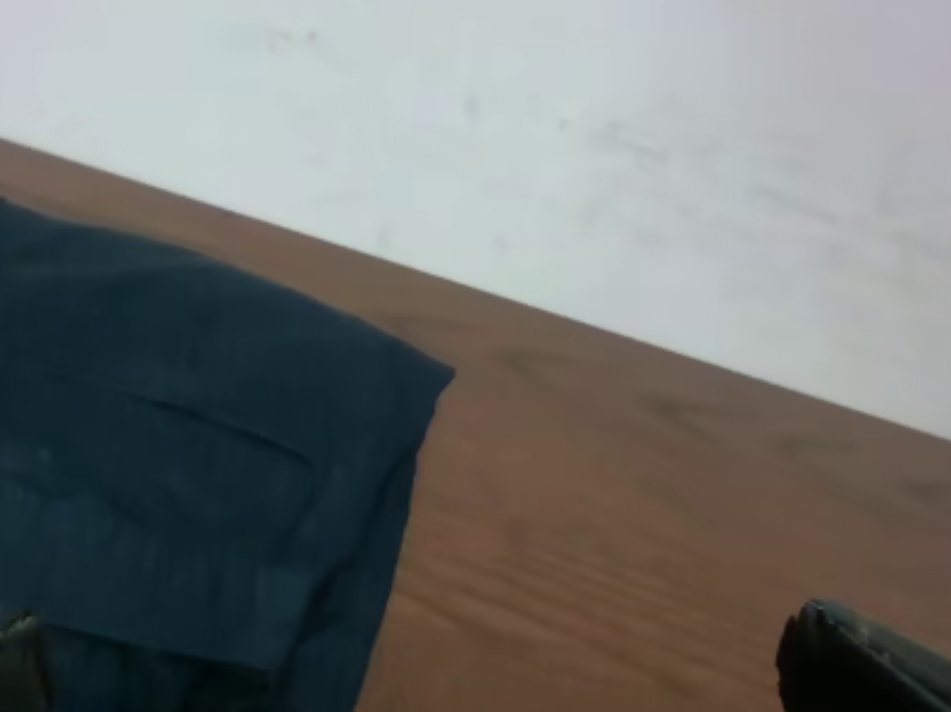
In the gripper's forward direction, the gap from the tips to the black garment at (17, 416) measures 0.173 m.
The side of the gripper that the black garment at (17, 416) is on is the left.
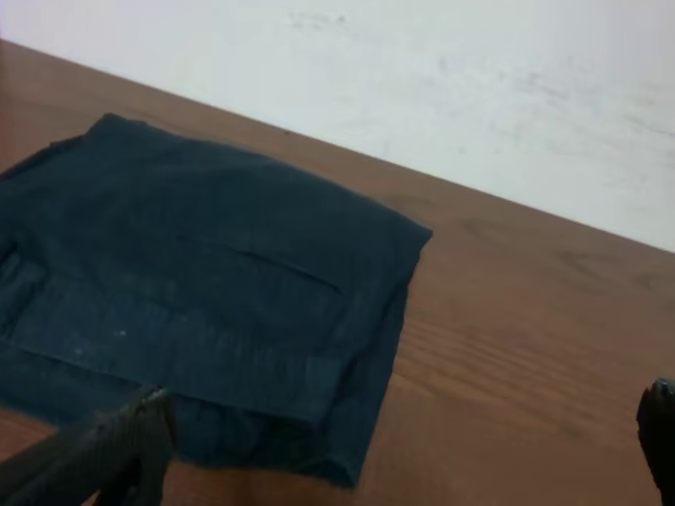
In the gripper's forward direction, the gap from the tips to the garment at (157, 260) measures 0.175 m.
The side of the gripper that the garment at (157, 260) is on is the left.
